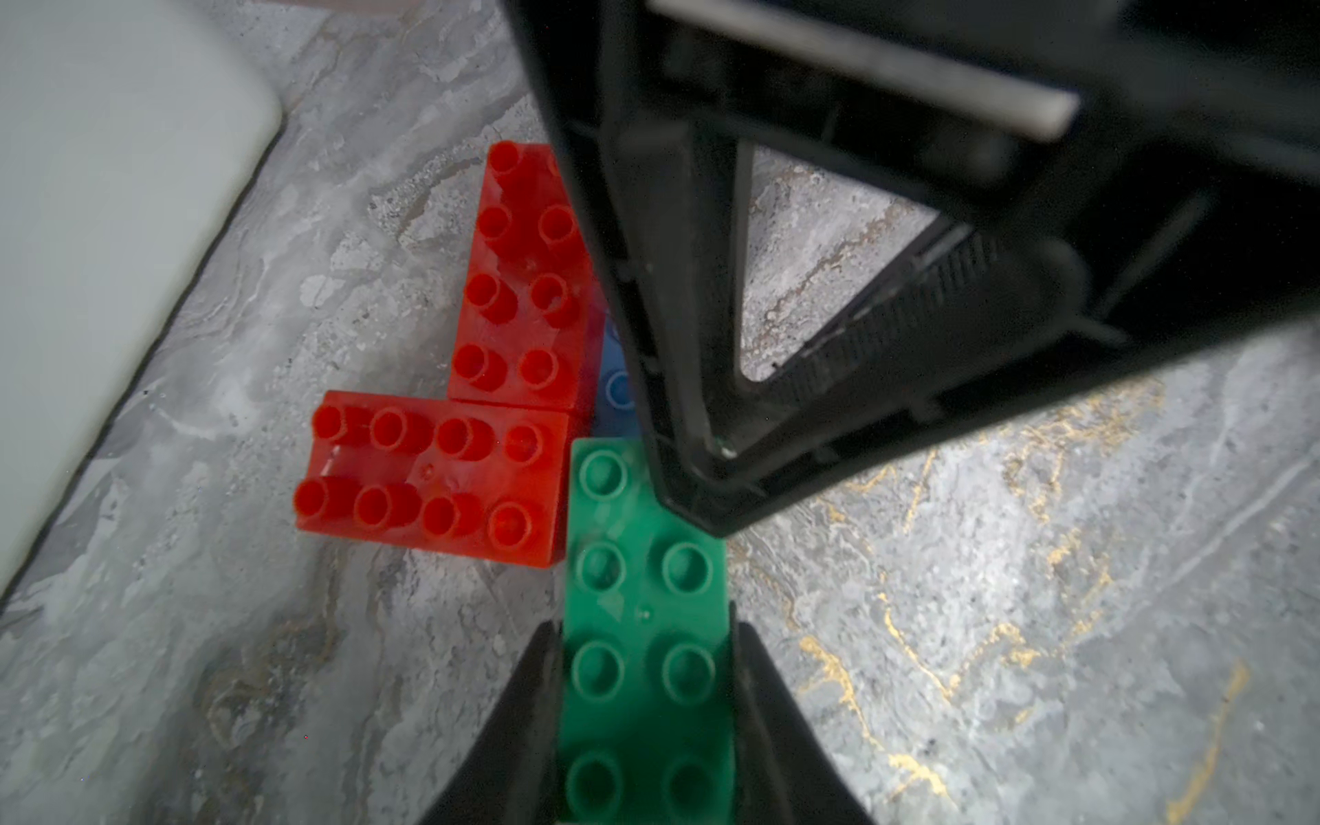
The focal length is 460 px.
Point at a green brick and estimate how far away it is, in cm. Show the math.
Location: (648, 709)
Edges: (563, 630), (729, 630)
Size in pixels = 729 - 563 = 166 px
True size ≈ 3.0 cm
Depth = focal length × true size / size in pixels = 460 × 3.0 / 166 = 8.3 cm
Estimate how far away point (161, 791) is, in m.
0.137
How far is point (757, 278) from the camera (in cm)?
14.2
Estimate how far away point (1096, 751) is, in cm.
11.1
